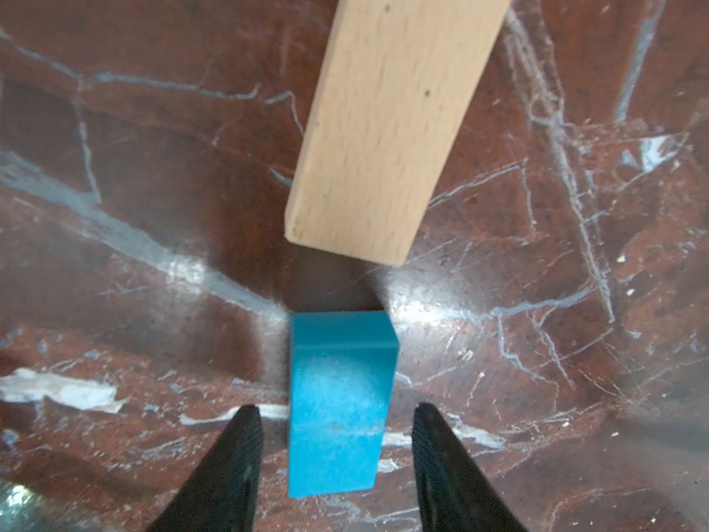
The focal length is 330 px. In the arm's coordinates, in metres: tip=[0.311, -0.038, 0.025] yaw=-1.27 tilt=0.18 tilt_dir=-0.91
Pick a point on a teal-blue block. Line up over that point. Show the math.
Teal-blue block: pixel (340, 400)
Going straight down, the gripper lands at: (337, 416)
Offset right in the picture ~ 0.002 m
Offset up in the picture ~ 0.006 m
Picture right, in the arm's axes = (cos(yaw), sin(yaw)) = (cos(-1.27), sin(-1.27)) = (0.296, -0.955)
Picture up, in the arm's axes = (-sin(yaw), cos(yaw)) = (0.955, 0.296)
Move = offset right * picture right + offset up * picture up = 0.002 * (0.296, -0.955) + 0.006 * (0.955, 0.296) = (0.006, 0.000) m
Target = tip + move = (0.311, -0.038) + (0.006, 0.000) = (0.317, -0.038) m
Length of the move = sqrt(0.006**2 + 0.000**2) = 0.006 m
Lined up to begin with (within 0.02 m)? 0.006 < 0.02, so yes
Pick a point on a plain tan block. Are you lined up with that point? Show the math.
Plain tan block: pixel (399, 96)
Going straight down, the gripper lands at: (337, 416)
Offset right in the picture ~ 0.013 m
Offset up in the picture ~ 0.081 m
Picture right, in the arm's axes = (cos(yaw), sin(yaw)) = (cos(-1.27), sin(-1.27)) = (0.296, -0.955)
Picture up, in the arm's axes = (-sin(yaw), cos(yaw)) = (0.955, 0.296)
Move = offset right * picture right + offset up * picture up = 0.013 * (0.296, -0.955) + 0.081 * (0.955, 0.296) = (0.081, 0.012) m
Target = tip + move = (0.311, -0.038) + (0.081, 0.012) = (0.392, -0.026) m
Length of the move = sqrt(0.081**2 + 0.012**2) = 0.082 m
Lined up (within 0.02 m)? 0.082 >= 0.02, so no
